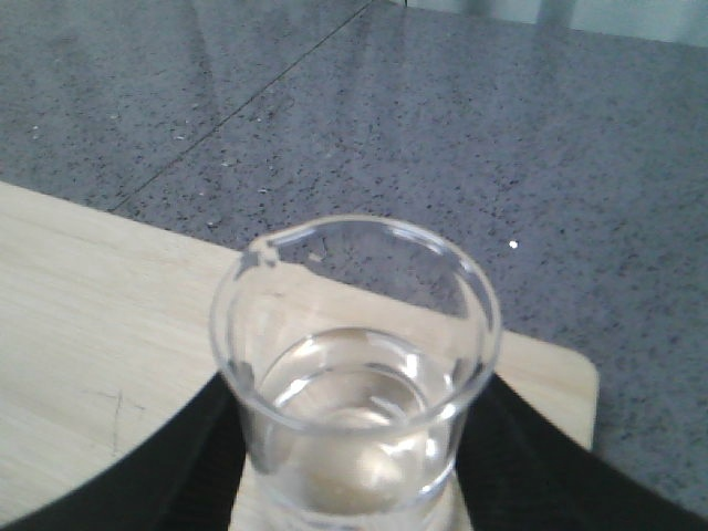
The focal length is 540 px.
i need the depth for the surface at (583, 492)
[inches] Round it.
3in
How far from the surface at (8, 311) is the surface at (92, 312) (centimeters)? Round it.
3cm
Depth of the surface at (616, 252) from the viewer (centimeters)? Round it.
23cm
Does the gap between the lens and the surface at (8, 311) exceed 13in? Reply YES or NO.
NO
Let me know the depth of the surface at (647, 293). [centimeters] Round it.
21cm
